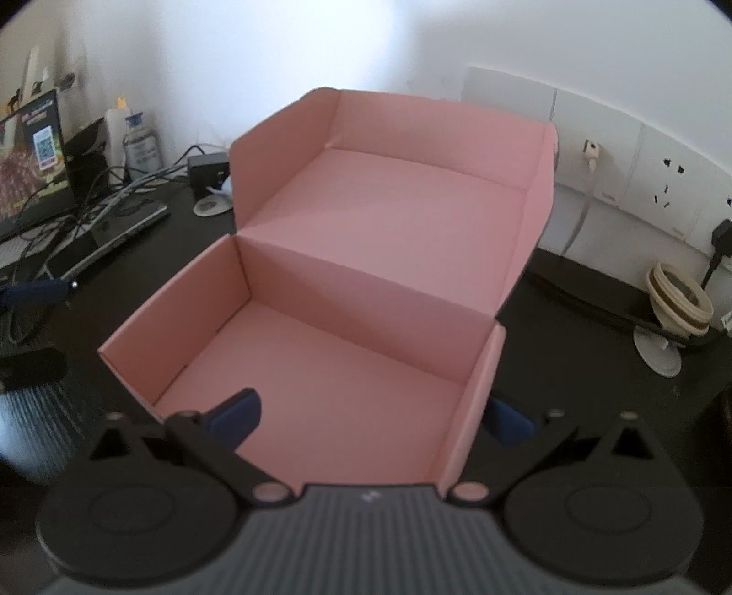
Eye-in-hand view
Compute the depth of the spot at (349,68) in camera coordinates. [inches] Around 11.5 in.
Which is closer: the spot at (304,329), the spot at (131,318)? That would be the spot at (131,318).
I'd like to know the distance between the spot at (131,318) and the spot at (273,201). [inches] It's about 4.7 in.
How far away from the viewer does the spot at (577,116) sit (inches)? That's 8.6 in.
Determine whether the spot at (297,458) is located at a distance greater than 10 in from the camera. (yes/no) no
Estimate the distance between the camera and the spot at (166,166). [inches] Around 20.2 in.
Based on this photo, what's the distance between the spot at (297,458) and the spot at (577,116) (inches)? The distance is about 13.0 in.
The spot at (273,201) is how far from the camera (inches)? Somewhere near 8.4 in.
